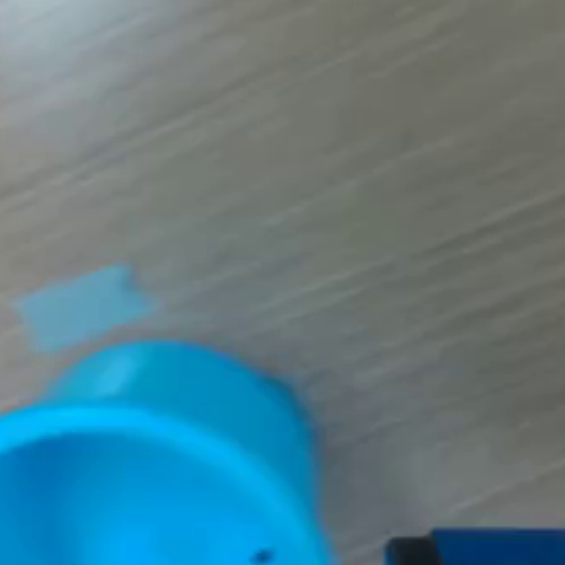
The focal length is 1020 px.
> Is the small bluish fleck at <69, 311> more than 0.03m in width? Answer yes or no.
No.
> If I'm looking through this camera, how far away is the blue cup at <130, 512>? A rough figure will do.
0.29m.
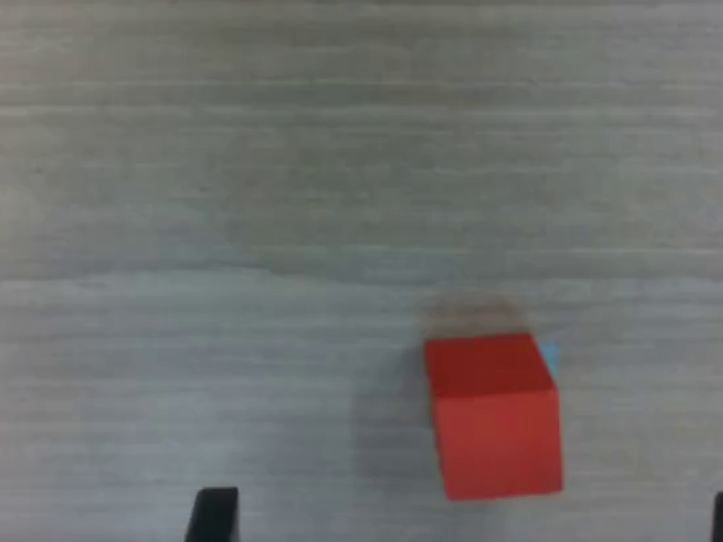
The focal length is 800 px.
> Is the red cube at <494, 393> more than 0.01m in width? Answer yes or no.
Yes.
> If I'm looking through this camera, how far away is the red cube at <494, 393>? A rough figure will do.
0.17m.
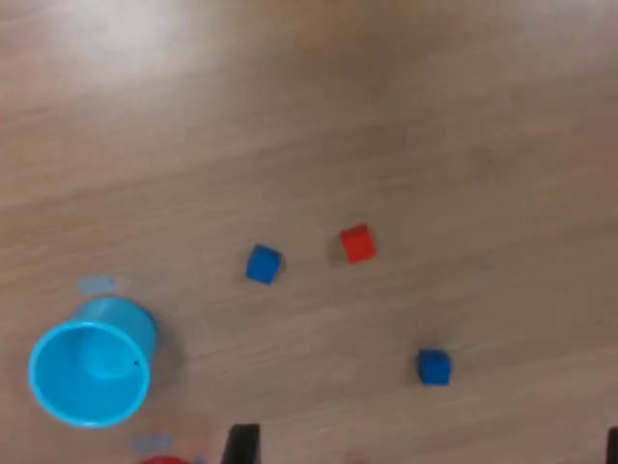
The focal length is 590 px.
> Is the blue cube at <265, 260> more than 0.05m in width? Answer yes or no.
No.
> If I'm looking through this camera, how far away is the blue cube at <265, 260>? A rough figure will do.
0.53m.
